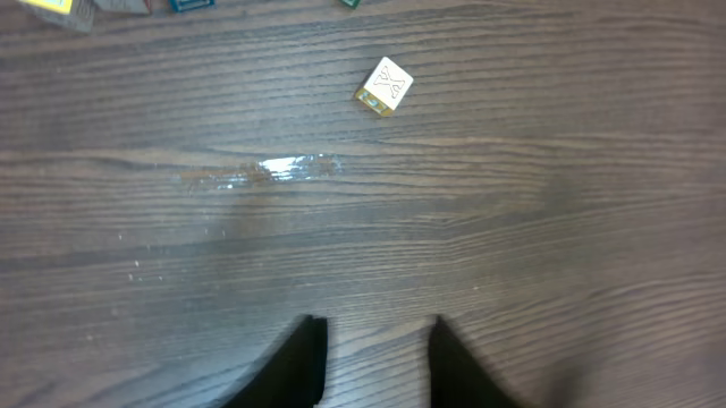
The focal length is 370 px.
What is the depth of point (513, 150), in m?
0.352
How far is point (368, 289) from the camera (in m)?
0.322
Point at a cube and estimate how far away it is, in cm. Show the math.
Position in the image: (387, 85)
Opposite edges: (370, 107), (400, 68)
Size in the image = √((400 - 370)² + (107 - 68)²) = 49 px
Real size ≈ 3.8 cm
Depth = focal length × real size / size in the image = 370 × 3.8 / 49 = 28.7 cm
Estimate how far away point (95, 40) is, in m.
0.256
